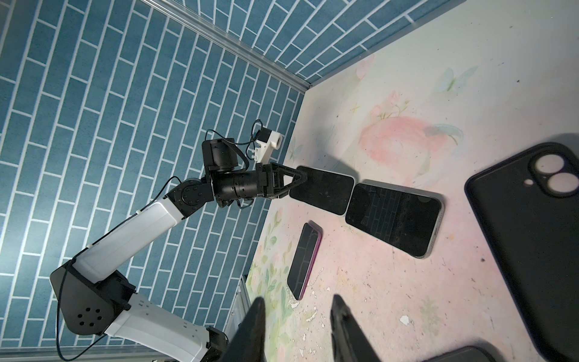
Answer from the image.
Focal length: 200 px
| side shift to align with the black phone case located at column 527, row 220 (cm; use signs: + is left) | -20.3 |
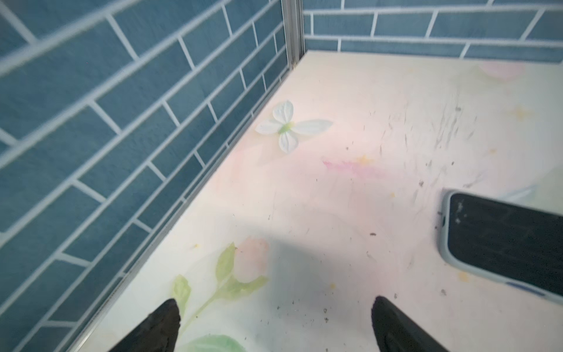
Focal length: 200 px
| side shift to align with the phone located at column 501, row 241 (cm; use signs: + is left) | -19.7 |
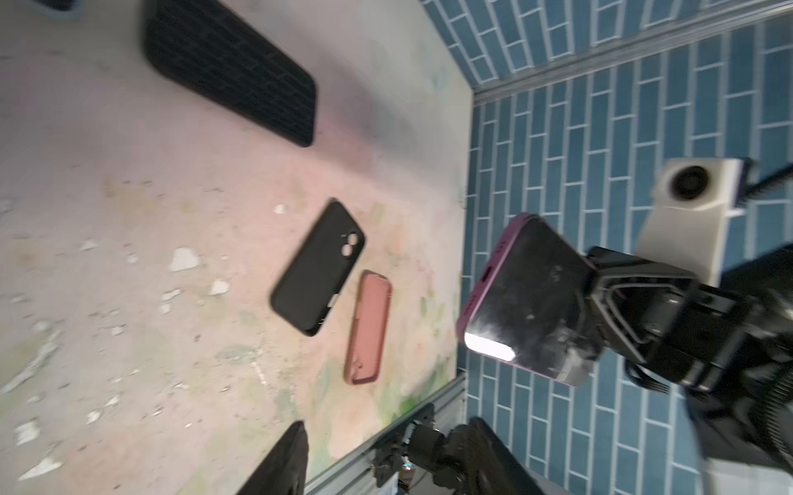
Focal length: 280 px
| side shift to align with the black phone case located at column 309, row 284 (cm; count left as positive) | 8.7 |
